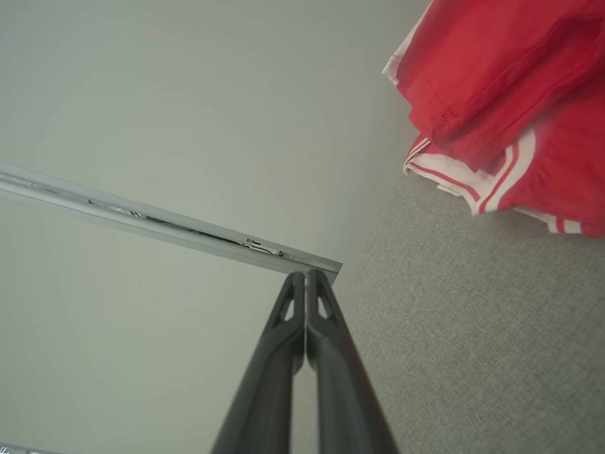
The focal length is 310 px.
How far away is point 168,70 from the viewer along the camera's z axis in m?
0.622

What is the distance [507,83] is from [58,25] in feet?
2.422

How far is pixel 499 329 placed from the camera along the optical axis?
6.84 inches

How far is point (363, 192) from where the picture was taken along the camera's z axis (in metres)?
0.707

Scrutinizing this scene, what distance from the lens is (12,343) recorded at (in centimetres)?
73.4

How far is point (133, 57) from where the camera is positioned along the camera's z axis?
607 millimetres

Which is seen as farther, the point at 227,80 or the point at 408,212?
the point at 227,80

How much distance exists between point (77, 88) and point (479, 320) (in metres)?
0.760

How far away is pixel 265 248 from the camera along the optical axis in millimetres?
751

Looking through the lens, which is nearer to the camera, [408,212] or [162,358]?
[408,212]

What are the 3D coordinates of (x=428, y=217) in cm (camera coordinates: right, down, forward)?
(11.3, -0.8, 27.9)

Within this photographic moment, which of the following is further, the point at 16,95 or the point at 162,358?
the point at 162,358

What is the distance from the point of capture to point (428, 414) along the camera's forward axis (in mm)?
195

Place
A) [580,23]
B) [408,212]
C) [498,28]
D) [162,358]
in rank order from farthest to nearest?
1. [162,358]
2. [408,212]
3. [498,28]
4. [580,23]

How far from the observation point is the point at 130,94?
2.060 feet

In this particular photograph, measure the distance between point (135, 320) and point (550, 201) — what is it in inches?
34.70

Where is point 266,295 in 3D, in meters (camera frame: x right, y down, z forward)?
(-0.091, 0.174, 0.779)

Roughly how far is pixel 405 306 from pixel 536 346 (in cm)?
11.0

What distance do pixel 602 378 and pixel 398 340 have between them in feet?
0.458

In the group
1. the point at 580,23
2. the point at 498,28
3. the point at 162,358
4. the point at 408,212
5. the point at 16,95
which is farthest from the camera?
the point at 162,358

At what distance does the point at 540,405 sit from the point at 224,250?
26.87 inches

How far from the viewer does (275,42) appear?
0.614 m

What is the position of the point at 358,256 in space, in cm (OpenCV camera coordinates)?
(7.3, 3.9, 40.8)
